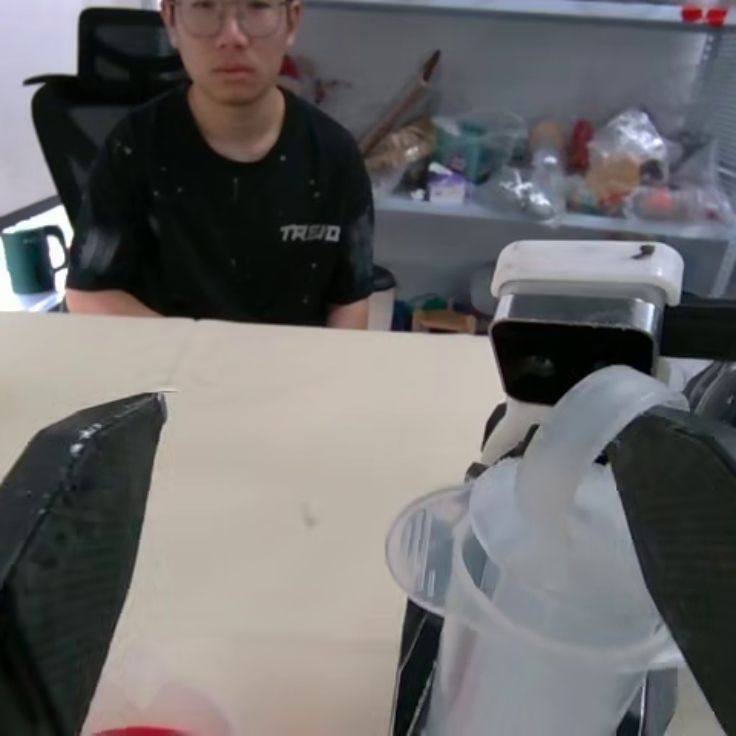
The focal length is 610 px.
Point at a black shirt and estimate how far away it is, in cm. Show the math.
Position in the image: (221, 207)
Edge pixels: (85, 196), (371, 213)
Size in pixels = √((371 − 85)² + (213 − 196)²) = 287 px
Physical size ≈ 43.1 cm
Depth = focal length × physical size ÷ size in pixels = 610 × 43.1 ÷ 287 = 91.6 cm
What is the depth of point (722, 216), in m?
1.43
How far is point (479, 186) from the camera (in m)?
1.54
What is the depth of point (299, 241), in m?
0.92
